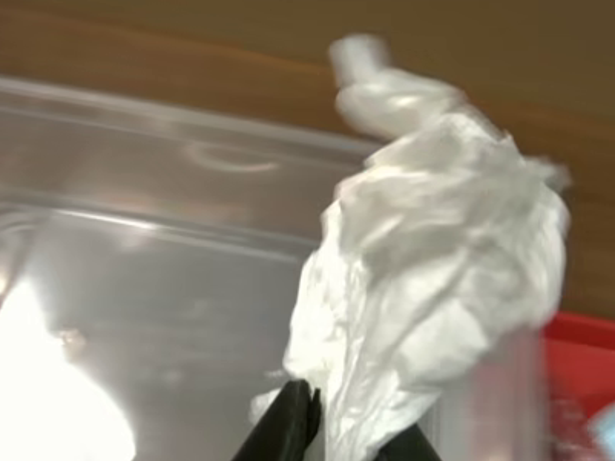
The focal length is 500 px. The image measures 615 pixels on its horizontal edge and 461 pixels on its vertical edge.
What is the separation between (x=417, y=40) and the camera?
387 millimetres

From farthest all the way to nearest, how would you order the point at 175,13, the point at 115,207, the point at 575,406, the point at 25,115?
the point at 175,13 → the point at 115,207 → the point at 575,406 → the point at 25,115

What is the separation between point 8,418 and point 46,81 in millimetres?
258

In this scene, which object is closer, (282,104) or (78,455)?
(78,455)

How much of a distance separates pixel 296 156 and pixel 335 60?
20.6 cm

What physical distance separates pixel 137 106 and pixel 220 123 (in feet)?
0.144

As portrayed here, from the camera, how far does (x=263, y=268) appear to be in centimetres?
32.2

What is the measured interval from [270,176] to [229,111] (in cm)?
15.5

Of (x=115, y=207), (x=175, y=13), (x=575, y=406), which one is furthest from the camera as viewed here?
(x=175, y=13)

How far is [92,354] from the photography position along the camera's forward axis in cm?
29.1

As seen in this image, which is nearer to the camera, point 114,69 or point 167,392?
point 167,392

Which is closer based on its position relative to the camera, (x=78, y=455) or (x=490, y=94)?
(x=78, y=455)

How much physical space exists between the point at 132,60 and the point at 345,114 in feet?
0.594

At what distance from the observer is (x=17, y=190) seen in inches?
12.91

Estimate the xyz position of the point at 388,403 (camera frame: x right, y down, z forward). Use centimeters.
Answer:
(1.3, 2.7, 7.7)

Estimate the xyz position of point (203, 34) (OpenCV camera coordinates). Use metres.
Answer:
(-0.086, -0.163, 0.419)

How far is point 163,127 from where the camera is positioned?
0.848 ft

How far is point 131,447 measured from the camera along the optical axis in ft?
0.877

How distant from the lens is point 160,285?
31.4cm

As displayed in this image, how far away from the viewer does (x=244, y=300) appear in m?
0.310

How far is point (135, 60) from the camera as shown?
41.9cm

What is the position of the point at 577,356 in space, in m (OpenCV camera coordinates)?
(0.175, 0.082, 0.310)

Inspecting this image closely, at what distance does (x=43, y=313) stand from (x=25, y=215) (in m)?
0.072
